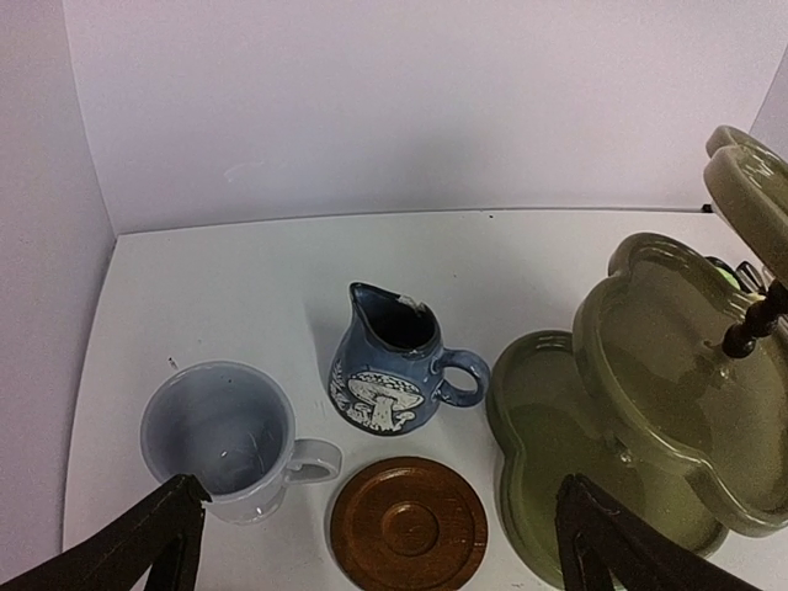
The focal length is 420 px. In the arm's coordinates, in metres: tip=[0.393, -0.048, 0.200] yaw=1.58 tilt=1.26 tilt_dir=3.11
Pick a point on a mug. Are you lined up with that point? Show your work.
Mug: at (217, 421)
Where the gripper would land if it went straight down: (343, 588)
Offset right in the image: about -0.088 m
Offset up in the image: about 0.092 m
Image right, in the arm's axes = (cos(yaw), sin(yaw)) = (cos(1.58), sin(1.58)) = (-0.009, 1.000)
Image up, in the arm's axes = (-sin(yaw), cos(yaw)) = (-1.000, -0.009)
Move = offset right * image right + offset up * image up = -0.088 * (-0.009, 1.000) + 0.092 * (-1.000, -0.009) = (-0.091, -0.089) m
New position = tip + move = (0.393, -0.048) + (-0.091, -0.089) = (0.302, -0.137) m
Length of the move = sqrt((-0.091)^2 + (-0.089)^2) = 0.127 m
Lined up (within 0.02 m)? 0.127 >= 0.02, so no
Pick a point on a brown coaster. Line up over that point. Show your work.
Brown coaster: at (409, 522)
Where the gripper would land if it went straight down: (343, 588)
Offset right in the image: about 0.044 m
Offset up in the image: about 0.049 m
Image right, in the arm's axes = (cos(yaw), sin(yaw)) = (cos(1.58), sin(1.58)) = (-0.009, 1.000)
Image up, in the arm's axes = (-sin(yaw), cos(yaw)) = (-1.000, -0.009)
Move = offset right * image right + offset up * image up = 0.044 * (-0.009, 1.000) + 0.049 * (-1.000, -0.009) = (-0.049, 0.044) m
New position = tip + move = (0.393, -0.048) + (-0.049, 0.044) = (0.344, -0.004) m
Length of the move = sqrt((-0.049)^2 + 0.044^2) = 0.066 m
Lined up before moving (within 0.02 m)? 0.066 >= 0.02, so no
